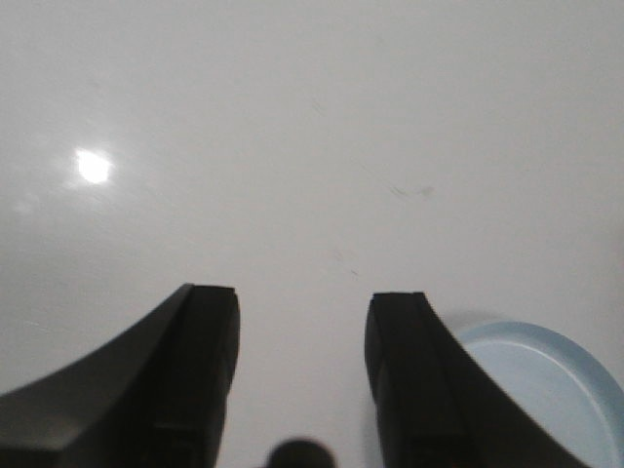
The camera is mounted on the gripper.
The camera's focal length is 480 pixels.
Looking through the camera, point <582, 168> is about 0.412 meters away.
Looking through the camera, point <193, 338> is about 0.095 meters away.
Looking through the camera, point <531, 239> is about 0.383 meters away.
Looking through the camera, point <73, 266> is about 0.312 meters away.
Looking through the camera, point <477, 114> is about 0.407 meters away.
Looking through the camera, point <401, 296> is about 0.112 meters away.
